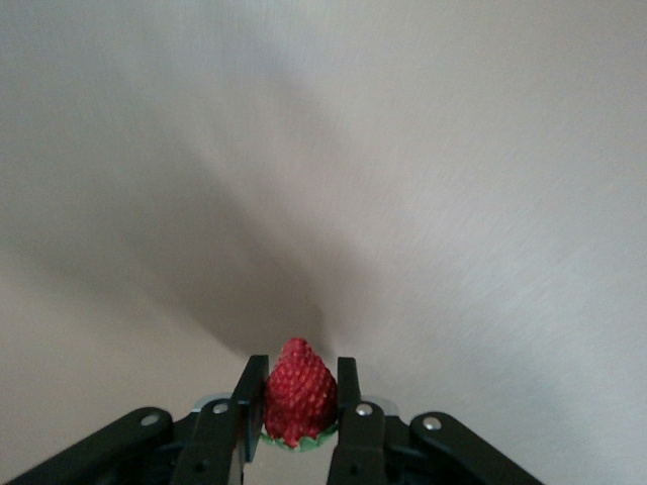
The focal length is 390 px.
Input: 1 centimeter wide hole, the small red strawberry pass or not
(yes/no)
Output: No
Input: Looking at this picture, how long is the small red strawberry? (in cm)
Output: 3.7 centimeters
